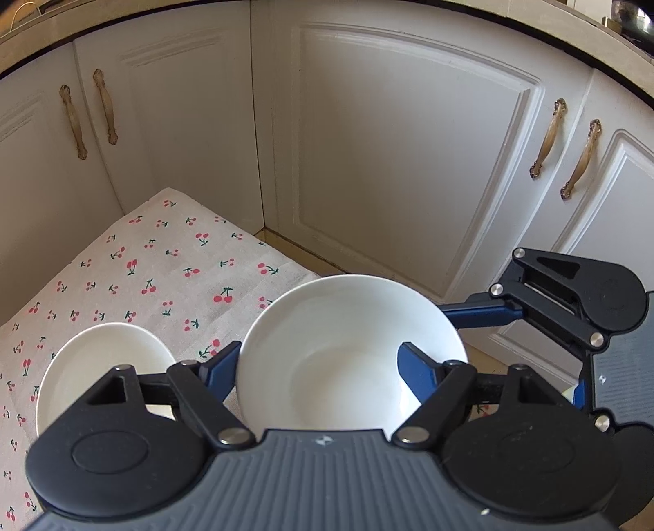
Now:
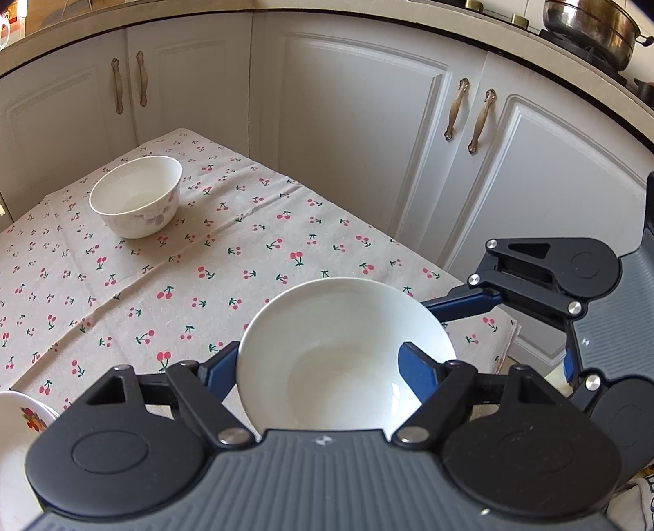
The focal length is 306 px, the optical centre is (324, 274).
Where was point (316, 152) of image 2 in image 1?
[351, 181]
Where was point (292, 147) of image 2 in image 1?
[318, 173]
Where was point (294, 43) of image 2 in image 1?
[314, 36]
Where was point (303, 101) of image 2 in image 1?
[330, 116]
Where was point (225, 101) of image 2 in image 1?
[225, 120]
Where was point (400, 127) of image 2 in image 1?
[471, 156]
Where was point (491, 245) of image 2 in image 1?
moved
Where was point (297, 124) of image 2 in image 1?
[323, 145]
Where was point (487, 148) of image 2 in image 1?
[582, 193]
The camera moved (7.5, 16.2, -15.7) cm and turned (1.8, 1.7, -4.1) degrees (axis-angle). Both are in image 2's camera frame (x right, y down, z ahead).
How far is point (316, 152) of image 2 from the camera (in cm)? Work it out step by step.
In image 1: (351, 181)
Lens distortion: too large to triangulate
Depth ≈ 80.3 cm
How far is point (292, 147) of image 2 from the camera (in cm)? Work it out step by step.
In image 1: (318, 173)
Lens distortion: too large to triangulate
Depth ≈ 84.1 cm
